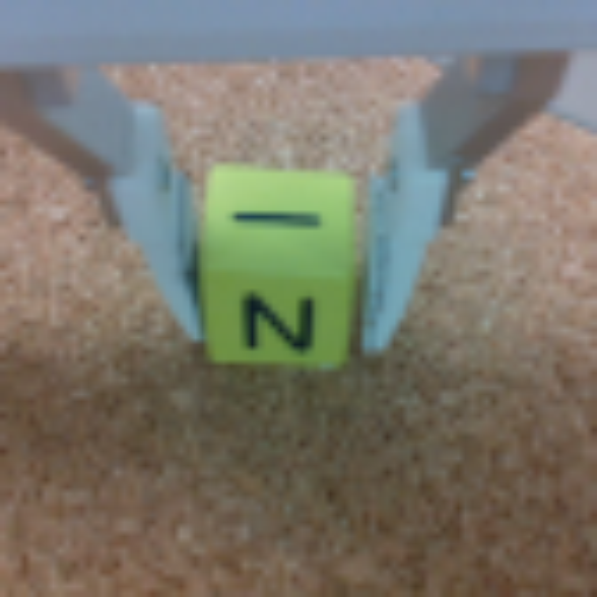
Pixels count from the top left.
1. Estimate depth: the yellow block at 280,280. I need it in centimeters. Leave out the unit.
15.9
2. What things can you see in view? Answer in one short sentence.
I can see a yellow-green block marked with an N and a line, my two gripper fingers, and a speckled brown surface.
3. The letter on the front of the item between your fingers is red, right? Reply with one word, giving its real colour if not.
Black
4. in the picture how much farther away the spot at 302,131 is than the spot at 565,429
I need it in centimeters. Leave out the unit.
6.7
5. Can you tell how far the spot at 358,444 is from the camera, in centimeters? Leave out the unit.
17.2
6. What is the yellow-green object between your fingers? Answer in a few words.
A block with markings
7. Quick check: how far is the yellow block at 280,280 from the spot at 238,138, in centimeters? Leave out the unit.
9.5
